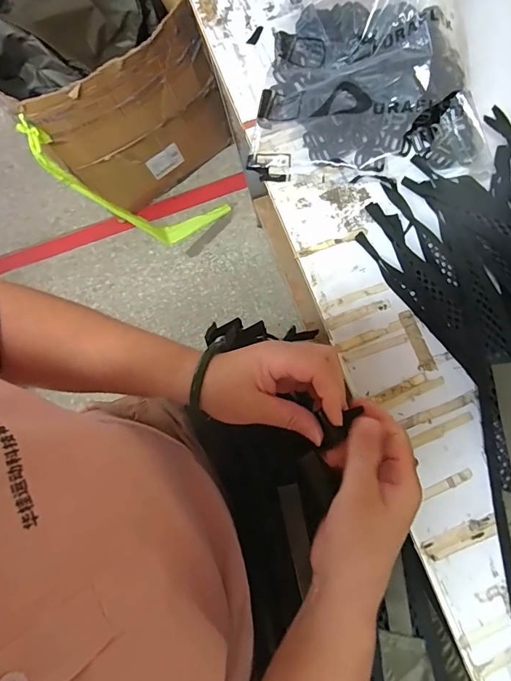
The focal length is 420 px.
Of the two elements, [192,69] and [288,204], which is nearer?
[288,204]

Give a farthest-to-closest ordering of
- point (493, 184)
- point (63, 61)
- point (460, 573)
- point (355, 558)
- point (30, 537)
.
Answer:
point (63, 61) > point (493, 184) > point (460, 573) > point (355, 558) > point (30, 537)

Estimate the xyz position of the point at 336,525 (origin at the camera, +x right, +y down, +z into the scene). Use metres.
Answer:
(0.057, 0.124, 0.304)

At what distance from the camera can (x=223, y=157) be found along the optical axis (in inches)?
50.92

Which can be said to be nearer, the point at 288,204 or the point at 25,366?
the point at 25,366

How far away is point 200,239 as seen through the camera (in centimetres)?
126.3

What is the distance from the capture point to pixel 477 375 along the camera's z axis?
1.342ft

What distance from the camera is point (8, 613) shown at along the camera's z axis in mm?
213

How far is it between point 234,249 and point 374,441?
102.5cm

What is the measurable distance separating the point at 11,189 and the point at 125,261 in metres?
0.482

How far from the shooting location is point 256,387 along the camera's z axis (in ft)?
1.079

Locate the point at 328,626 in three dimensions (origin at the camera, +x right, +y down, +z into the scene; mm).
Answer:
(49, 179, 291)

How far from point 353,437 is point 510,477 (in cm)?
21.3

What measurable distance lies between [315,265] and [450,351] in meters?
0.171

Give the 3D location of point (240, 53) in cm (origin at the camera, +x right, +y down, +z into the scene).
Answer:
(-1.9, -38.8, 51.5)

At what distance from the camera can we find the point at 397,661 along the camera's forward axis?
1.371 ft

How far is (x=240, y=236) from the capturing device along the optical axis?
125.4cm

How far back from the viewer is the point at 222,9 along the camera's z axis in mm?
532

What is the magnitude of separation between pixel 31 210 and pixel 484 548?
1459mm

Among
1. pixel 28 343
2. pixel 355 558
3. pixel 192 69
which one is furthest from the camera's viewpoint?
pixel 192 69

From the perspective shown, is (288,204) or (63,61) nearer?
(288,204)

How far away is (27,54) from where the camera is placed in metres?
0.804

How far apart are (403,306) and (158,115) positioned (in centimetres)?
85.0
